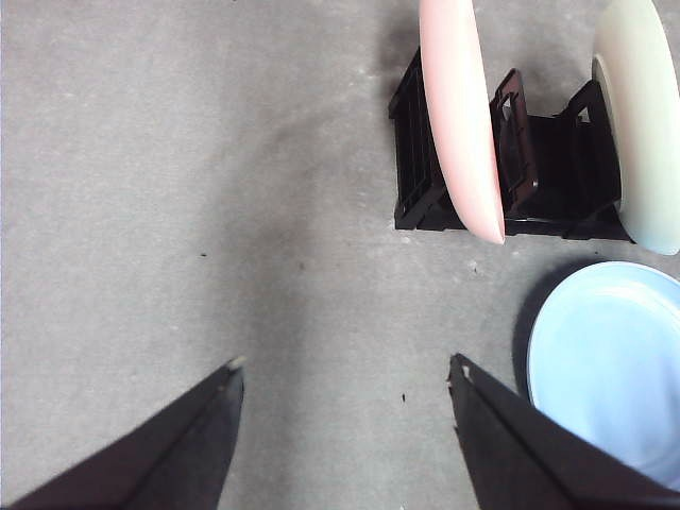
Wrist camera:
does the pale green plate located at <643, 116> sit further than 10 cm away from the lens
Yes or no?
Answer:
Yes
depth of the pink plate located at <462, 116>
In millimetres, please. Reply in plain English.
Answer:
From the lens, the pink plate located at <462, 116> is about 275 mm away.
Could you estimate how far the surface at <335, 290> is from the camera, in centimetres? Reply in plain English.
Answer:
The distance from the camera to the surface at <335, 290> is 36.8 cm.
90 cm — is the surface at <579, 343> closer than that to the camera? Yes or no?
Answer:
Yes
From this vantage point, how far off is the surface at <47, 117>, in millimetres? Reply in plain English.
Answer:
The surface at <47, 117> lies at roughly 363 mm from the camera.
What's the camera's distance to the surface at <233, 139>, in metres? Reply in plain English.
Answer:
The camera is separated from the surface at <233, 139> by 0.391 m.
